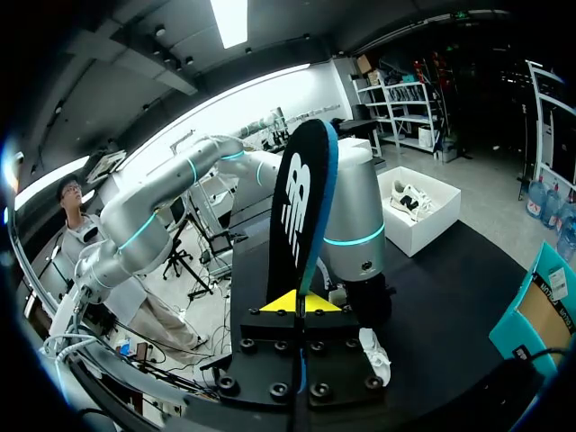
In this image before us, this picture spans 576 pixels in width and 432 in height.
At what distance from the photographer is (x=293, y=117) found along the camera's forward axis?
3.471 meters

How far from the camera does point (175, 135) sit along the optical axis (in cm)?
356.8

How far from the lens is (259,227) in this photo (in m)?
1.283

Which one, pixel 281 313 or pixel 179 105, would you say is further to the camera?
pixel 179 105

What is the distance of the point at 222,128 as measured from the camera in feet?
12.546

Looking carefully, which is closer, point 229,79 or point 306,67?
point 229,79

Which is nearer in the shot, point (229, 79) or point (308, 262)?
point (308, 262)

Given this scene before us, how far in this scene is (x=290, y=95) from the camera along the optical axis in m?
3.850

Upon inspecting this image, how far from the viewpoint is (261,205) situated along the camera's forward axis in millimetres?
1377

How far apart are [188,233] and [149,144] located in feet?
8.814

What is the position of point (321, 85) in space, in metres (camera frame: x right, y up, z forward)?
(0.505, 3.451, 3.863)

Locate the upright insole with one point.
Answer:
[301,207]

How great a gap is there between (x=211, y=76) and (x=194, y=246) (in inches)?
155.49

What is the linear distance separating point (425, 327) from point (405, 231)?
0.300 meters

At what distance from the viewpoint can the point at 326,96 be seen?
4009mm

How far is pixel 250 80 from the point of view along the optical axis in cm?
339.9

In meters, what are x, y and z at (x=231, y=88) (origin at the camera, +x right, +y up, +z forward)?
(-1.621, 3.076, 3.367)

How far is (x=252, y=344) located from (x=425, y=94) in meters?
3.599
